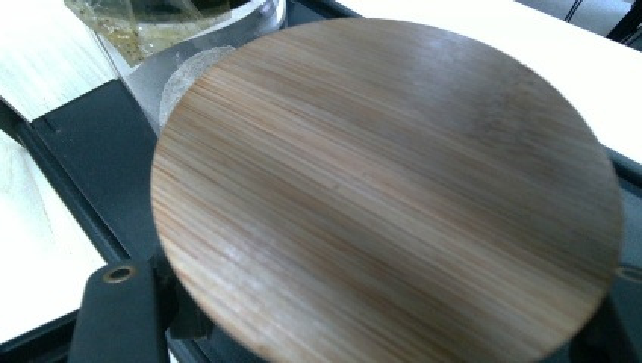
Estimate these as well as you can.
Q1. What's the distance from my viewpoint to the round bamboo lid seen at x=386, y=191?
A1. About 6.5 centimeters.

Q2. How much deeper does the surface at x=109, y=142 sit in the image than the surface at x=473, y=204?
A2. The surface at x=109, y=142 is 10.2 centimeters farther back.

Q3. Distance of the surface at x=111, y=41 from camera < 20 centimeters? Answer yes or no.
A3. Yes.

Q4. Tell me the distance from the viewpoint to the surface at x=288, y=68.
A4. Its depth is about 8.2 centimeters.

Q5. Does the surface at x=28, y=156 fall at a range of less than 35 centimeters from the camera? Answer yes or no.
A5. Yes.

Q6. how far apart the round bamboo lid seen at x=386, y=191 and the surface at x=109, y=142
A6. ~15.8 centimeters

